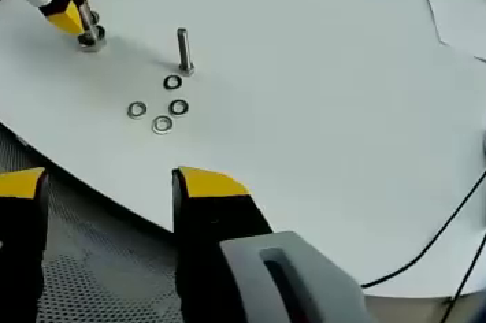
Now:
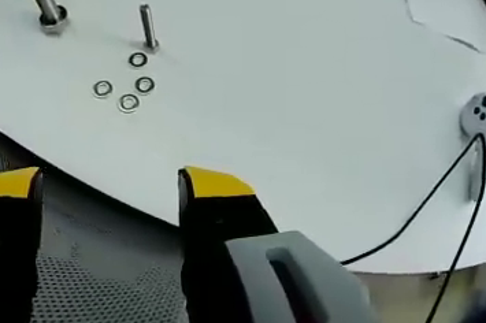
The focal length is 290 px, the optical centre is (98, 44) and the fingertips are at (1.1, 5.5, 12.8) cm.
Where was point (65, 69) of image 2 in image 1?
[99, 89]
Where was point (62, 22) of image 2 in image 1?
[99, 42]
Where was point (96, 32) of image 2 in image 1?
[132, 53]
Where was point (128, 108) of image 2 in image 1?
[162, 129]
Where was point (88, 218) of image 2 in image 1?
[114, 237]
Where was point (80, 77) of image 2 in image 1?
[114, 98]
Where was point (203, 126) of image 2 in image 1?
[233, 149]
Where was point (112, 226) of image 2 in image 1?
[138, 246]
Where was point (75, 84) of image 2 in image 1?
[110, 104]
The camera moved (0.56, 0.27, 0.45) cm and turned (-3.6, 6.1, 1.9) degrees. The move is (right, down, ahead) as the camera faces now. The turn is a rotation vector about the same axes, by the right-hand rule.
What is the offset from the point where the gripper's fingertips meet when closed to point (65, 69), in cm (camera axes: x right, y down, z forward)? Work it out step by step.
In image 1: (99, 89)
Lens distortion: small
Corrected for the turn = (99, 89) rotated by (3.6, -6.1, -1.9) degrees = (69, 71)
Disparity in x = 69 - 65 = 4 px, too small to triangulate
Depth by eye ≈ 31.5 cm
Right of the camera ≈ -3.7 cm
Down from the camera ≈ 2.6 cm
From the fingertips = (right, down, depth) - fingertips = (-3.7, 2.6, 31.5) - (1.1, 5.5, 12.8) = (-4.8, -2.9, 18.7) cm
Between the fingers? no
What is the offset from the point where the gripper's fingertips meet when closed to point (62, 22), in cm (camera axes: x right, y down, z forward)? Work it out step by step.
In image 1: (99, 42)
Lens distortion: small
Corrected for the turn = (99, 42) rotated by (3.6, -6.1, -1.9) degrees = (68, 24)
Disparity in x = 68 - 62 = 6 px, too small to triangulate
Depth by eye ≈ 34.9 cm
Right of the camera = (x - centre x) · depth / focal length = (62 - 98) · 34.9 / 290 = -4.3 cm
Down from the camera = (y - centre y) · depth / focal length = (22 - 44) · 34.9 / 290 = -2.6 cm
From the fingertips = (right, down, depth) - fingertips = (-4.3, -2.6, 34.9) - (1.1, 5.5, 12.8) = (-5.4, -8.1, 22.1) cm
Between the fingers? no
